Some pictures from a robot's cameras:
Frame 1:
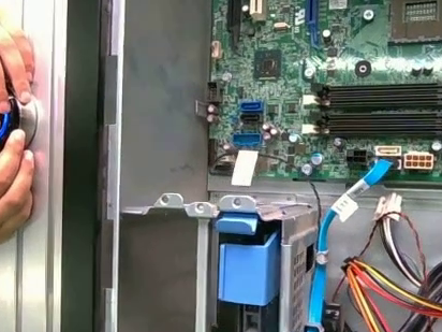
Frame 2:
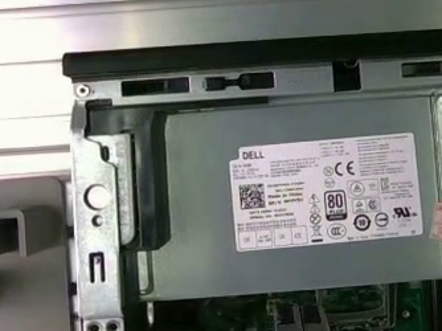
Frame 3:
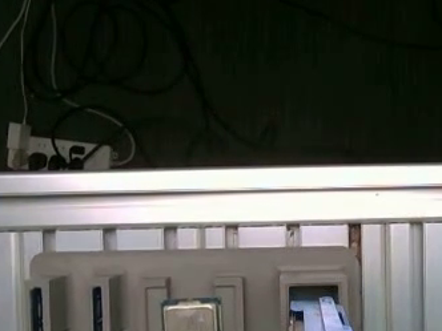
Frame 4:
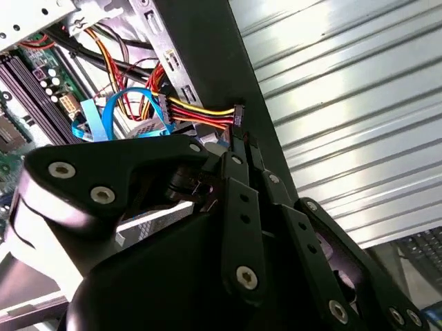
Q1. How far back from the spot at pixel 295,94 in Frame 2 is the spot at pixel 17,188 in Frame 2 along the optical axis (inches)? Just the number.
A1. 6.9

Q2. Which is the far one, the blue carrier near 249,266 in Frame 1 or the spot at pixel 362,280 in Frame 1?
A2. spot at pixel 362,280 in Frame 1

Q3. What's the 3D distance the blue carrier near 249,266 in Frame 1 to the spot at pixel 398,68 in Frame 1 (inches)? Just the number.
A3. 7.8

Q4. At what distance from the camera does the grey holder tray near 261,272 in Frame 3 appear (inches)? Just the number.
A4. 12.8

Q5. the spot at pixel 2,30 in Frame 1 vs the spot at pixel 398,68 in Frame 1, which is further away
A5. spot at pixel 2,30 in Frame 1

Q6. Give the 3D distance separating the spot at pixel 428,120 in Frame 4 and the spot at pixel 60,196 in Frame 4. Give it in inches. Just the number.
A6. 17.7

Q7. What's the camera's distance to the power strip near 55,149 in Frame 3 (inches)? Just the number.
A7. 48.5

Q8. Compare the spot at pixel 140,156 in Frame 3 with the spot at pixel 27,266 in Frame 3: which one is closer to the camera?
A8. spot at pixel 27,266 in Frame 3

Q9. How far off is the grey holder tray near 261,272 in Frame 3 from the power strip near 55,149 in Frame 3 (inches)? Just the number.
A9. 39.0

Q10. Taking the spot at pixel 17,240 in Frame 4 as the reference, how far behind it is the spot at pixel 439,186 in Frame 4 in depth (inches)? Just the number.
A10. 13.6

